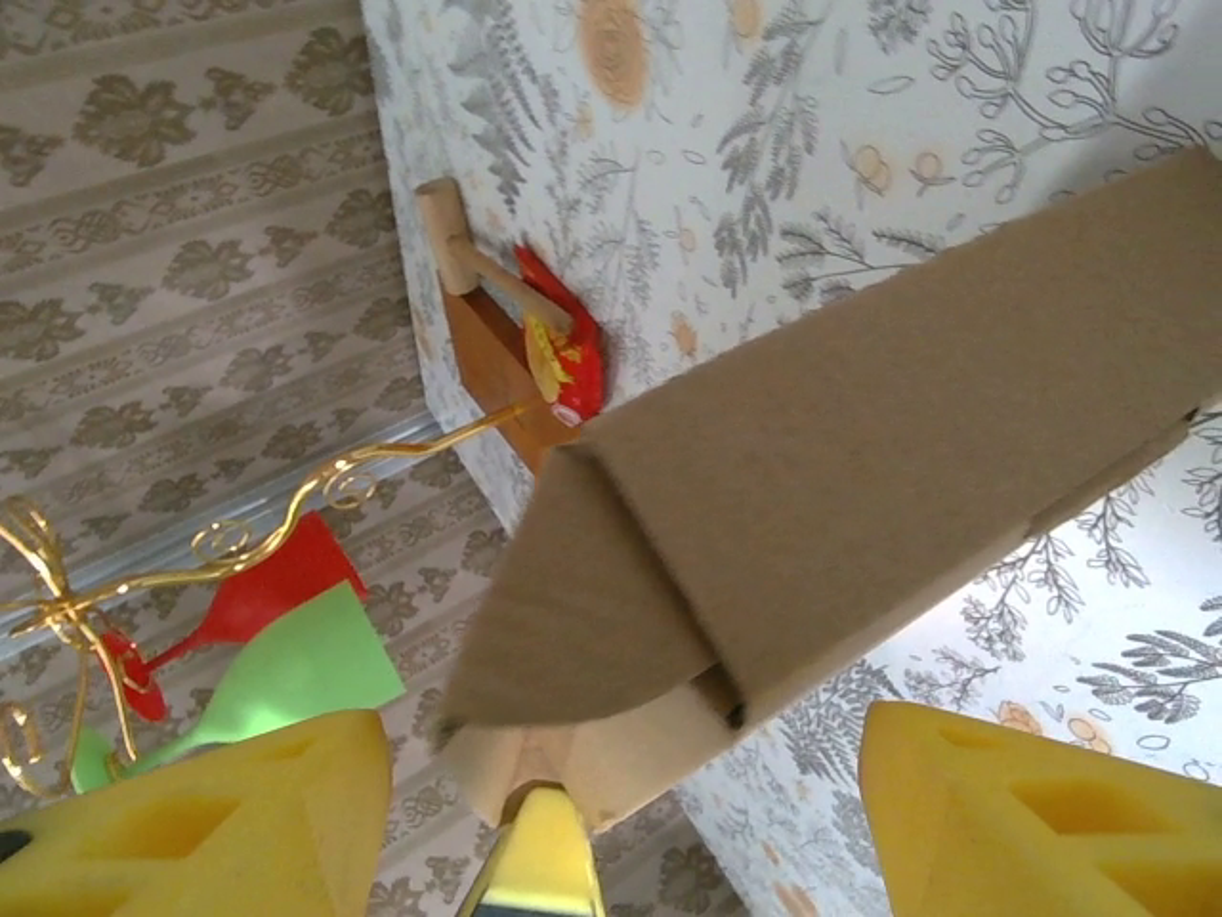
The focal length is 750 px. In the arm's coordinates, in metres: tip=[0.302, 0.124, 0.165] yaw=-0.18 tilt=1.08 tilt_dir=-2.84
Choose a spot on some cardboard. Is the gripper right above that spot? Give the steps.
Cardboard: at (745, 526)
Going straight down, the gripper lands at: (688, 702)
Offset right in the picture: about -0.009 m, ignoring height (the point only appears right of the landing spot because of the viewpoint)
Offset up in the picture: about 0.020 m
Picture right, in the arm's axes = (cos(yaw), sin(yaw)) = (cos(-0.18), sin(-0.18)) = (0.984, -0.179)
Picture up, in the arm's axes = (-sin(yaw), cos(yaw)) = (0.179, 0.984)
Move = offset right * picture right + offset up * picture up = -0.009 * (0.984, -0.179) + 0.020 * (0.179, 0.984) = (-0.005, 0.021) m
Target = tip + move = (0.302, 0.124) + (-0.005, 0.021) = (0.297, 0.145) m
Length of the move = sqrt((-0.005)^2 + 0.021^2) = 0.022 m
Lined up (within 0.02 m)? 0.022 >= 0.02, so no
